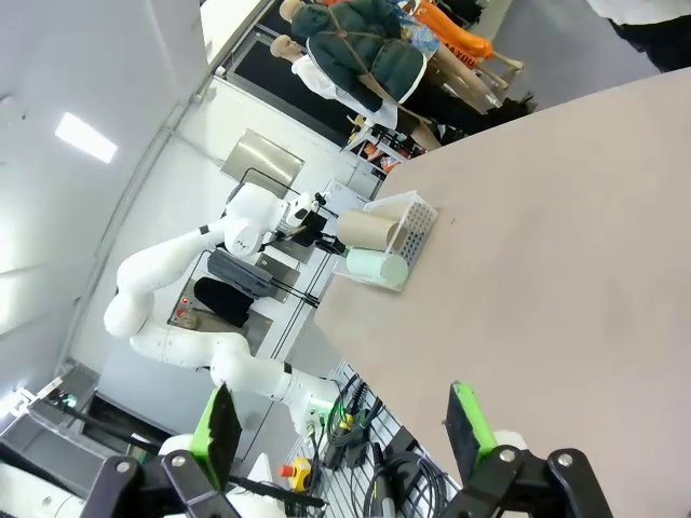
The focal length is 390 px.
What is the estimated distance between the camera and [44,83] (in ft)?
5.285

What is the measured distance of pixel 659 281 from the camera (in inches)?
11.64

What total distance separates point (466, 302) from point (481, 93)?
7.242 ft

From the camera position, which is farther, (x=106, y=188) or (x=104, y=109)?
(x=106, y=188)

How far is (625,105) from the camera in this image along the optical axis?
0.416m

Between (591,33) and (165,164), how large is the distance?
4203 millimetres

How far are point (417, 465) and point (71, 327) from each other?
4604 mm

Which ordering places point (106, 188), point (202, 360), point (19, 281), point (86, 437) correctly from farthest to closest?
1. point (86, 437)
2. point (106, 188)
3. point (19, 281)
4. point (202, 360)

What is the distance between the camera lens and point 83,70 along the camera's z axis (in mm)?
1905

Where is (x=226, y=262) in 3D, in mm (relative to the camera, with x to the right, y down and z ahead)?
(-1268, -110, 4023)

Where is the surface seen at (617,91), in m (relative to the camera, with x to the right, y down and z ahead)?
(0.401, -0.270, 0.438)

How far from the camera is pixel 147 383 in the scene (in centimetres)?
366.4

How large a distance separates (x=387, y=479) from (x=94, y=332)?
4.400 meters

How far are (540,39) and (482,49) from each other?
56.4cm

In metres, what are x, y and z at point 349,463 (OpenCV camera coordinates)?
(0.008, 0.465, 0.884)

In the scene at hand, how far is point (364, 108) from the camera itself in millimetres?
2424

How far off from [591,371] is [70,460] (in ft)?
11.959

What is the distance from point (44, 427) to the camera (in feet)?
8.555

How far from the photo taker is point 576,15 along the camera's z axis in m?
2.124

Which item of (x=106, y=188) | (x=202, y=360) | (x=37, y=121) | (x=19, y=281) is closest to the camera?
(x=202, y=360)

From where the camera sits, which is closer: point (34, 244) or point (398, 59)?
point (398, 59)

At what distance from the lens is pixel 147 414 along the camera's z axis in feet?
12.106

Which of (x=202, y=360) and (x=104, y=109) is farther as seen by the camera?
(x=104, y=109)
